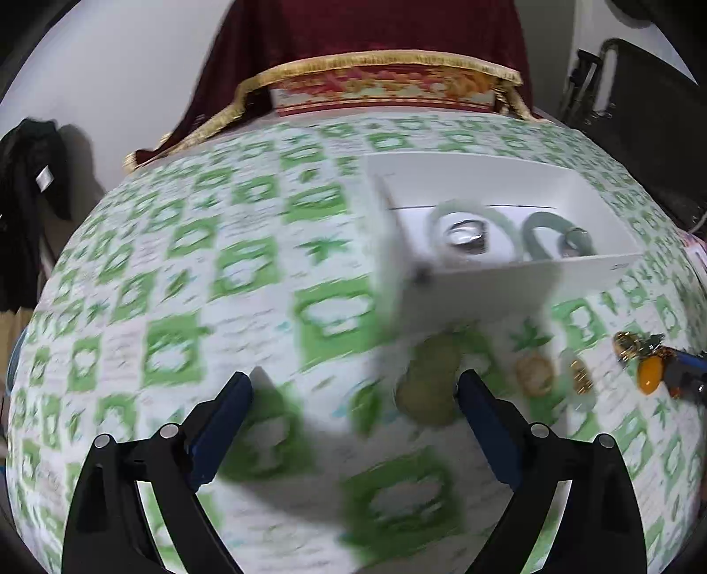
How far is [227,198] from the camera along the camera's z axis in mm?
201

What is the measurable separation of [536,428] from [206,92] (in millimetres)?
507

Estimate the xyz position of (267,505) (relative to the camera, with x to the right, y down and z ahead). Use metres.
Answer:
(-0.035, 0.082, 0.081)

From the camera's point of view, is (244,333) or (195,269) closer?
(244,333)

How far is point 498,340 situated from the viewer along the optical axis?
124mm

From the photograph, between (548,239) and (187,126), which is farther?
(187,126)

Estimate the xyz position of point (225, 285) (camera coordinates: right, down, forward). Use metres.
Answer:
(-0.074, -0.009, 0.144)

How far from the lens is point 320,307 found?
0.443 feet

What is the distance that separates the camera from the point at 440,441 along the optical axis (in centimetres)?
9.7

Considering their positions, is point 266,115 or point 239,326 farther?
point 266,115

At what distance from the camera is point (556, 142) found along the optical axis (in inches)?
11.80

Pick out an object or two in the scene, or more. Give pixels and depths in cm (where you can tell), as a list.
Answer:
- silver ring (466, 234)
- greenish jade pendant (431, 384): 11.3 cm
- white box (508, 292): 11.0 cm

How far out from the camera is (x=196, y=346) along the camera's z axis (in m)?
0.12

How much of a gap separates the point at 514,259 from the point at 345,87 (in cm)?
38.6

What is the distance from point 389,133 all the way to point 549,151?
0.802 feet

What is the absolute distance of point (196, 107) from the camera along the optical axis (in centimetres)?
29.0

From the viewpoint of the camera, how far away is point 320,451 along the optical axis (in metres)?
0.10

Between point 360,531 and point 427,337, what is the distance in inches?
3.65
